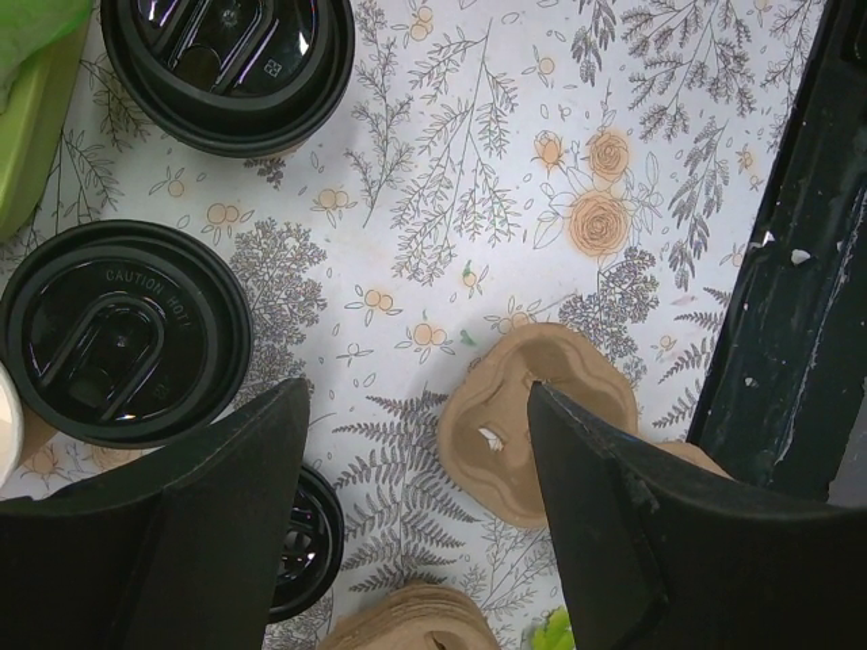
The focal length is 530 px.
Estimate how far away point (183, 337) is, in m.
0.194
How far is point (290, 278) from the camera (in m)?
0.298
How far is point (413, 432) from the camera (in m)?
0.323
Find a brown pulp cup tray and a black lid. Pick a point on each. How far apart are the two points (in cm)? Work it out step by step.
Brown pulp cup tray: at (485, 452), depth ≈ 31.4 cm
Black lid: at (125, 318), depth ≈ 19.0 cm
Offset in the image plane ≈ 16.3 cm
Depth offset = 31.4 − 19.0 = 12.4 cm
Straight-line distance = √(offset in the image plane² + depth offset²) = √(16.3² + 12.4²) = 20.5 cm
